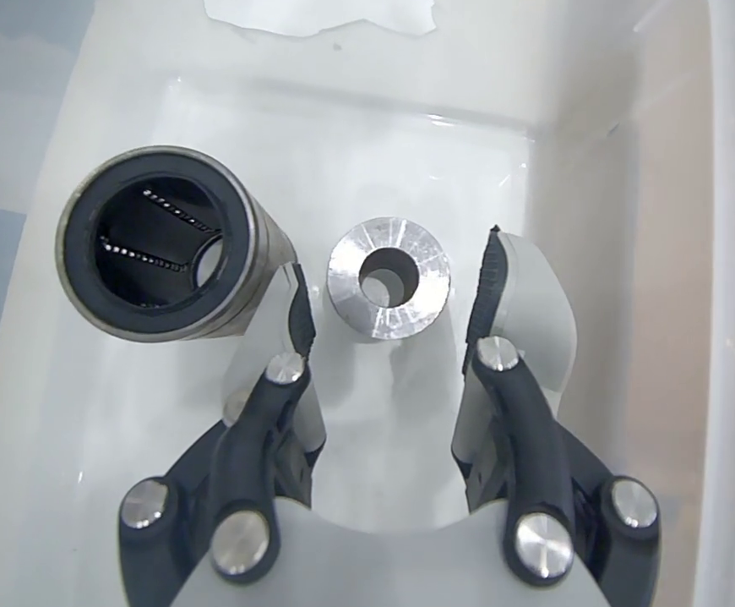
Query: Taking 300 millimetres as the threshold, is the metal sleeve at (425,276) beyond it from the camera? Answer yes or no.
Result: No.
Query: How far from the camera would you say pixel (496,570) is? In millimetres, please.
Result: I'd estimate 57 millimetres.
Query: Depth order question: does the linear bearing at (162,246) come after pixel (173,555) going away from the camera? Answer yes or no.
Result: Yes.
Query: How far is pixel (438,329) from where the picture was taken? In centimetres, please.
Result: It's roughly 17.7 centimetres from the lens.
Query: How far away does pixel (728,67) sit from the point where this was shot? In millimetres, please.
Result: I'd say 80 millimetres.
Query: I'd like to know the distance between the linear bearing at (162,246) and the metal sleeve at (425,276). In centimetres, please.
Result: Approximately 9.1 centimetres.
